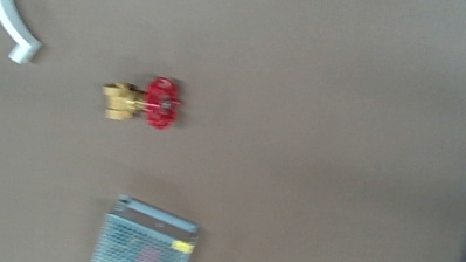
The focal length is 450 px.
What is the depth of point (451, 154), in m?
0.469
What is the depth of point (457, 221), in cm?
49.4
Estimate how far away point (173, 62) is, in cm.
46.5
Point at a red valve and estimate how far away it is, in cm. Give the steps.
Position in the image: (161, 100)
Edge pixels: (162, 77), (162, 129)
Apparent span = 129 - 77 = 52 px
True span ≈ 5.1 cm
Depth = focal length × true span / apparent span = 450 × 5.1 / 52 = 44.1 cm
